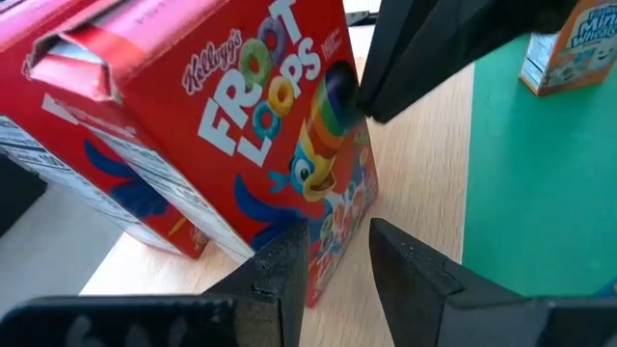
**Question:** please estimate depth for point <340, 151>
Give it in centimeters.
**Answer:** Looks like 12.1 centimeters.

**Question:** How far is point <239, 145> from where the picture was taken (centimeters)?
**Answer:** Around 7.7 centimeters.

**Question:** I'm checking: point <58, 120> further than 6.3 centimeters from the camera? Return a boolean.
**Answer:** true

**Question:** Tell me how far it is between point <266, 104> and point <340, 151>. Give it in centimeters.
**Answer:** Straight line: 4.7 centimeters.

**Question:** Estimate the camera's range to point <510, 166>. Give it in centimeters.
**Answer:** Estimated at 32.0 centimeters.

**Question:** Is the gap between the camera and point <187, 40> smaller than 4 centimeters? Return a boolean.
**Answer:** false

